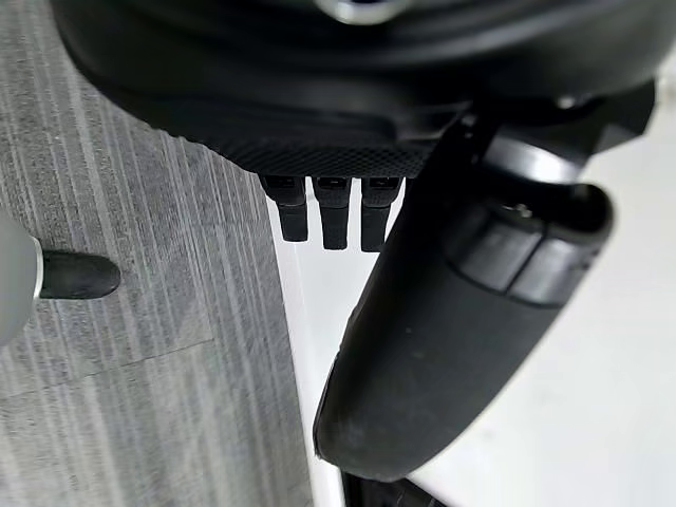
Q: What's the z-distance of the spot at <250, 446> from the camera? Use a full sentence.
A: Along the camera's viewing axis, the spot at <250, 446> is 64.4 centimetres out.
Q: For the log: distance between the spot at <116, 153> and the spot at <11, 425>? Use a full sentence.
A: The Euclidean distance from the spot at <116, 153> to the spot at <11, 425> measures 43.6 centimetres.
Q: Looking at this photo, what's the depth of the spot at <575, 195>? Use a full sentence.
A: The spot at <575, 195> lies at roughly 4.8 centimetres from the camera.
Q: the camera and the spot at <11, 425> more than 26 centimetres apart?
A: yes
Q: The spot at <575, 195> from the spot at <204, 418>, distance? Use a full sentence.
A: The distance from the spot at <575, 195> to the spot at <204, 418> is 69.5 centimetres.
Q: Say the depth of the spot at <204, 418>. Use a full sentence.
A: The spot at <204, 418> is at a depth of 59.2 centimetres.
Q: Measure the spot at <216, 313> to the spot at <180, 258>, straight line. Use a full sentence.
A: Measured point to point, the spot at <216, 313> and the spot at <180, 258> are 12.1 centimetres apart.
Q: How far does the camera sit from the spot at <216, 313>? Use a full sentence.
A: From where the picture was taken, the spot at <216, 313> is about 60.5 centimetres away.
